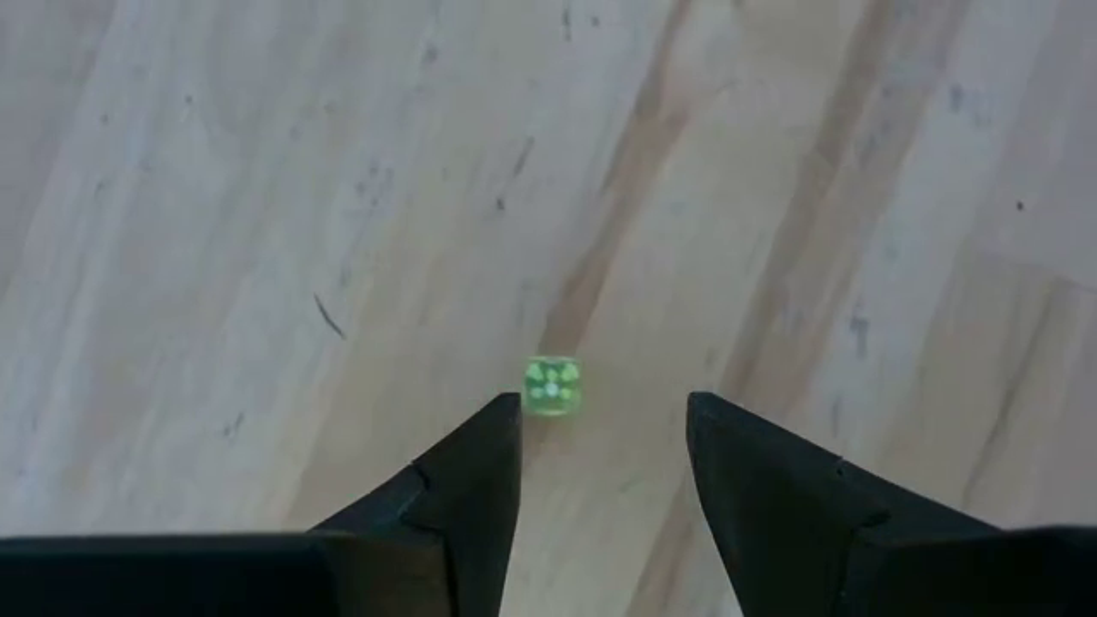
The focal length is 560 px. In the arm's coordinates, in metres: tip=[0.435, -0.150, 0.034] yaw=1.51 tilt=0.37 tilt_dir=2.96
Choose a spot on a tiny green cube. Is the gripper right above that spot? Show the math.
Tiny green cube: at (549, 386)
Spot straight below the gripper: (586, 389)
Gap right in the picture ≈ -0.009 m
Gap up in the picture ≈ 0.001 m
Picture right, in the arm's axes = (cos(yaw), sin(yaw)) = (cos(1.51), sin(1.51)) = (0.061, 0.998)
Picture up, in the arm's axes = (-sin(yaw), cos(yaw)) = (-0.998, 0.061)
Move = gap right * picture right + gap up * picture up = -0.009 * (0.061, 0.998) + 0.001 * (-0.998, 0.061) = (-0.002, -0.009) m
Goal = tip + move = (0.435, -0.150) + (-0.002, -0.009) = (0.433, -0.159) m
Length of the move = sqrt((-0.002)^2 + (-0.009)^2) = 0.009 m
Lined up (within 0.02 m)? 0.009 < 0.02, so yes
